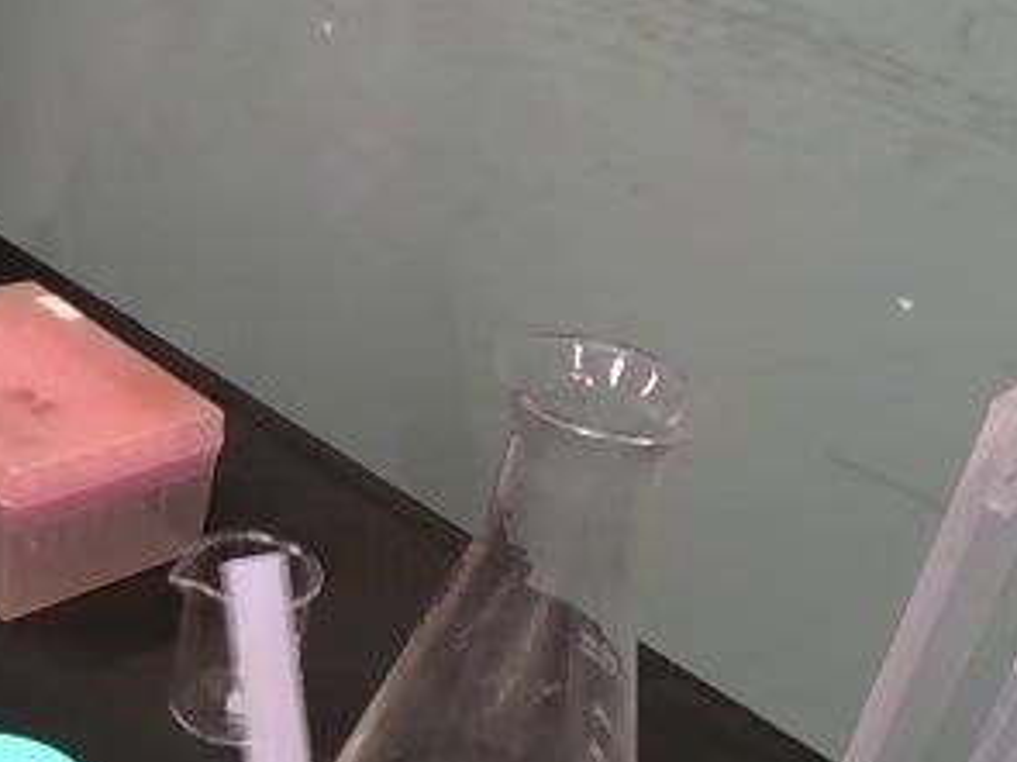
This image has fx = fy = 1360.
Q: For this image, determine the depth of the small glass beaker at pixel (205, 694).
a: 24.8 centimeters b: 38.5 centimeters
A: b
